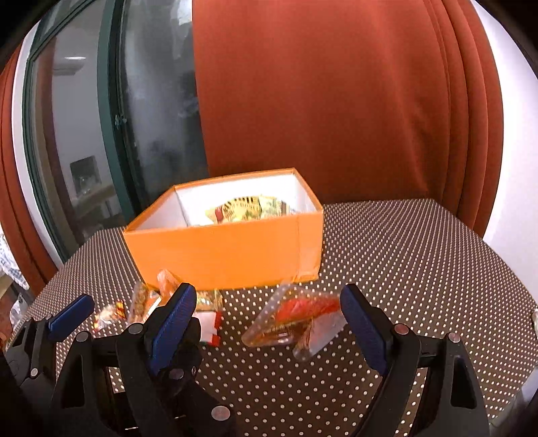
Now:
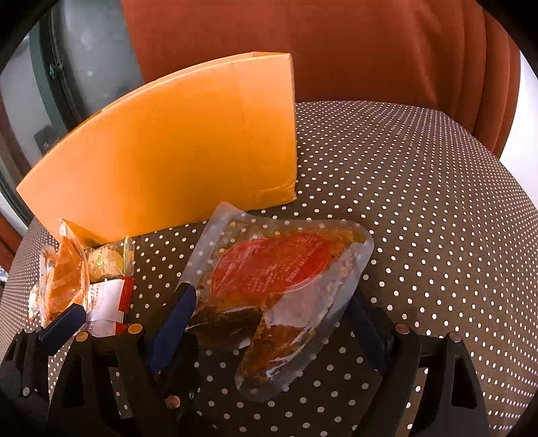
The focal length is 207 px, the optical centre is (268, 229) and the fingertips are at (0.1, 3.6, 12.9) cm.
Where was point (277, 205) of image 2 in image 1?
[308, 281]
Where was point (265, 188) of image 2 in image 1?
[303, 271]
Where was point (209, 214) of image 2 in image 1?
[270, 283]
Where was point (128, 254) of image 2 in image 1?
[218, 299]
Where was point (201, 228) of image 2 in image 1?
[265, 290]
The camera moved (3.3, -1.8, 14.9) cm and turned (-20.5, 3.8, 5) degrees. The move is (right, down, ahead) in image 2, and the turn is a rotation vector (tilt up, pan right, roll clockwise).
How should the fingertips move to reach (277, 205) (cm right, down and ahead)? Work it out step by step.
Same point in image 1: (308, 281)
Lens distortion: too large to triangulate
Depth ≈ 16.9 cm
Right of the camera = (x - centre x) · depth / focal length = (277 - 268) · 16.9 / 207 = 0.7 cm
Down from the camera = (y - centre y) · depth / focal length = (205 - 229) · 16.9 / 207 = -2.0 cm
From the fingertips = (right, down, depth) - fingertips = (0.7, -2.0, 16.9) - (0.1, 3.6, 12.9) = (0.6, -5.6, 4.0) cm
Between the fingers? no
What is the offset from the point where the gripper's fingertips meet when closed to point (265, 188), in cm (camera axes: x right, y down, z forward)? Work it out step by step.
Same point in image 1: (303, 271)
Lens distortion: too large to triangulate
Depth ≈ 15.0 cm
Right of the camera = (x - centre x) · depth / focal length = (265 - 268) · 15.0 / 207 = -0.2 cm
Down from the camera = (y - centre y) · depth / focal length = (188 - 229) · 15.0 / 207 = -3.0 cm
From the fingertips = (right, down, depth) - fingertips = (-0.2, -3.0, 15.0) - (0.1, 3.6, 12.9) = (-0.3, -6.6, 2.1) cm
Between the fingers? no
